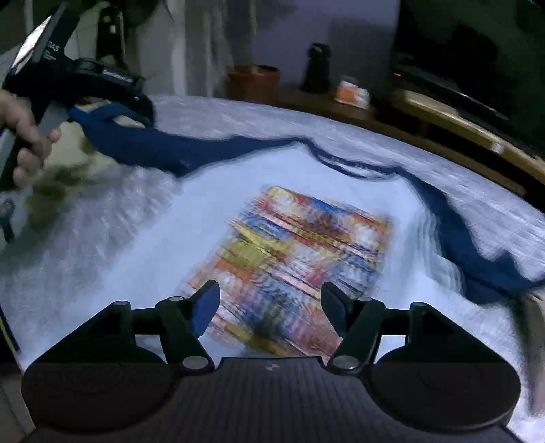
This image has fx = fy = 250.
Tell me the depth offset from the point at (402, 234) to the point at (154, 83). The point at (154, 83) is 32.6 in farther back.
Is the point at (410, 107) further back in the scene than the point at (361, 276)? Yes
Is the point at (456, 93) less than 20 in from the camera? No
